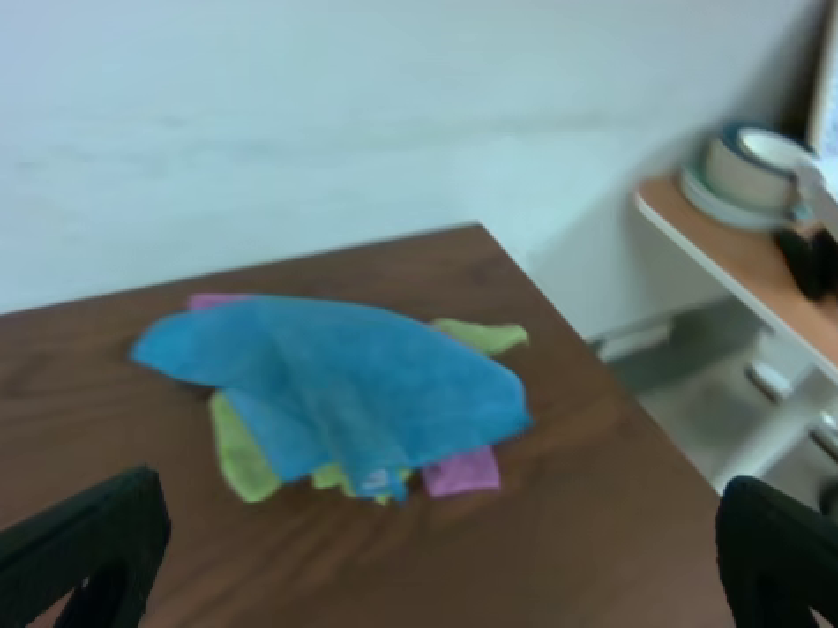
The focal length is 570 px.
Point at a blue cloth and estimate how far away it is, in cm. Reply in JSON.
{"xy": [360, 392], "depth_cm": 47.7}
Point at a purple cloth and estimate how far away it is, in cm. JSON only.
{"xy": [466, 471], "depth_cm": 50.2}
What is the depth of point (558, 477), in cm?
52.3
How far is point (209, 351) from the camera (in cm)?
52.0
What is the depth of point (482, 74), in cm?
63.0
